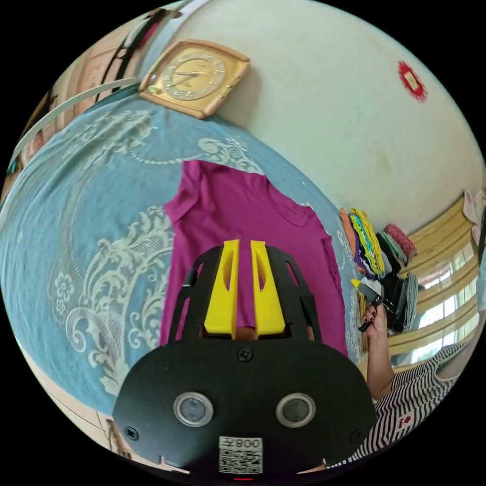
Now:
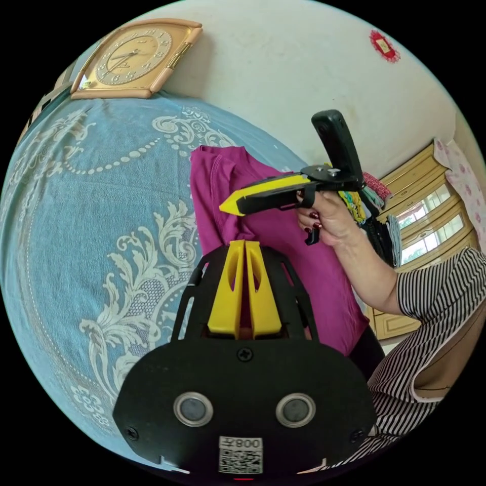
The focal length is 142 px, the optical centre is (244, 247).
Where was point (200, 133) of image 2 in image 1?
[234, 158]
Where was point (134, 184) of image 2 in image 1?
[173, 179]
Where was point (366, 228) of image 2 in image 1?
[384, 283]
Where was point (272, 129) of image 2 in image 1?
[304, 168]
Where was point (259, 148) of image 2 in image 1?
[284, 181]
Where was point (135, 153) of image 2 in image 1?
[180, 160]
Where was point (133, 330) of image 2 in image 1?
[130, 259]
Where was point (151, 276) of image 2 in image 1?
[159, 235]
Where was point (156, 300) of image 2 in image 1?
[155, 250]
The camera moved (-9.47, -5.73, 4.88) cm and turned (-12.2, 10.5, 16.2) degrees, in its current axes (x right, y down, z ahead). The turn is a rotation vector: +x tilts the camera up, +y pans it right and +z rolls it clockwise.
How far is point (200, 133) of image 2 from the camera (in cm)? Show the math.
Match in image 1: (234, 158)
Lens distortion: too large to triangulate
Estimated depth ~ 34.6 cm
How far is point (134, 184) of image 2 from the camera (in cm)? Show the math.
Match in image 1: (173, 179)
Lens distortion: too large to triangulate
Estimated depth ~ 18.7 cm
